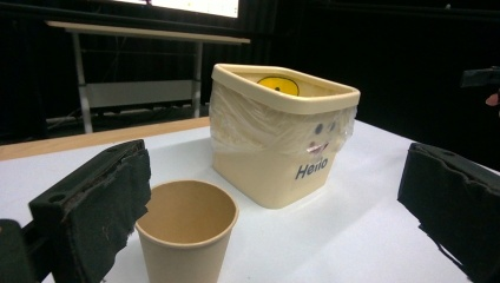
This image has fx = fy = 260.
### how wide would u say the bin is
approx. 18.4 centimeters

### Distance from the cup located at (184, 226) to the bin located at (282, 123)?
approx. 14.0 centimeters

